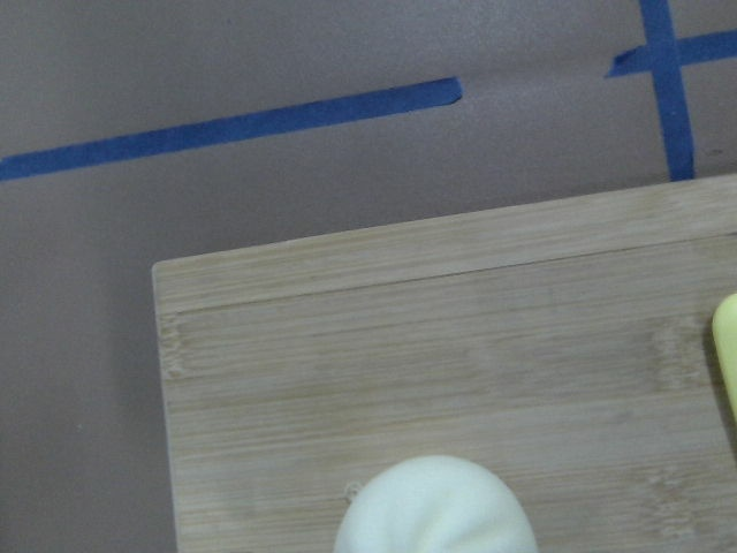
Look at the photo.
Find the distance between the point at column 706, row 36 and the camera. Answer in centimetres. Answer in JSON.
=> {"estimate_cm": 18.7}
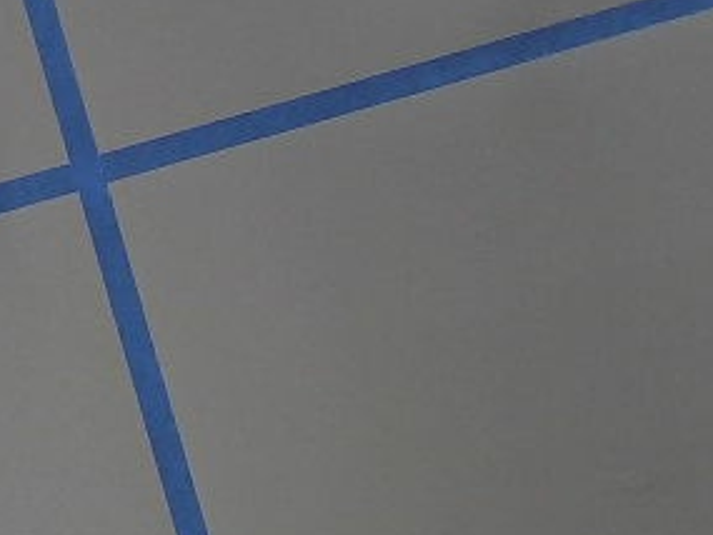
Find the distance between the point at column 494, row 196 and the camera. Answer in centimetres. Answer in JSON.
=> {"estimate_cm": 39.7}
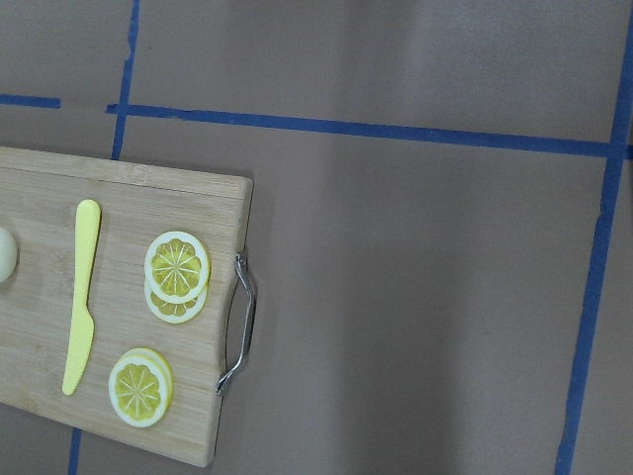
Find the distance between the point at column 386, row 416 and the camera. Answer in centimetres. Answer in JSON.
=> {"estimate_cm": 34.8}
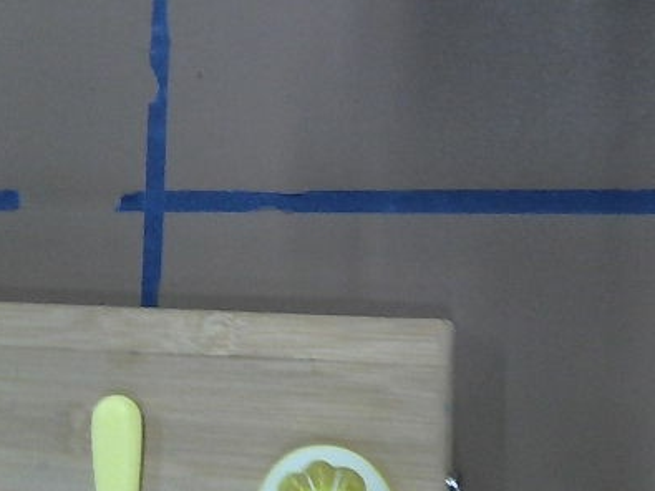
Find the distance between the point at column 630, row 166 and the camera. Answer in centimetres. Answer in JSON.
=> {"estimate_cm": 29.8}
